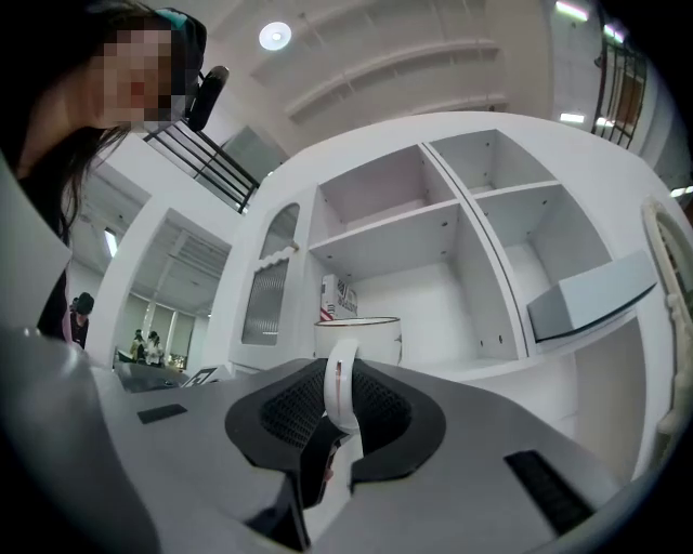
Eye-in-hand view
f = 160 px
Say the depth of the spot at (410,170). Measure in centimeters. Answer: Approximately 52.7 centimeters
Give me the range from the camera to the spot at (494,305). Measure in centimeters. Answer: Approximately 23.1 centimeters
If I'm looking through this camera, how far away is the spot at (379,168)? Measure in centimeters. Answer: Approximately 53.3 centimeters
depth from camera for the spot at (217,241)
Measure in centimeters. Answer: Approximately 157.9 centimeters
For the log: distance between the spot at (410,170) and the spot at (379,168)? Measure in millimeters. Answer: Approximately 121 millimeters
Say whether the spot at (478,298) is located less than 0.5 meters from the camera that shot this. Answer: Yep
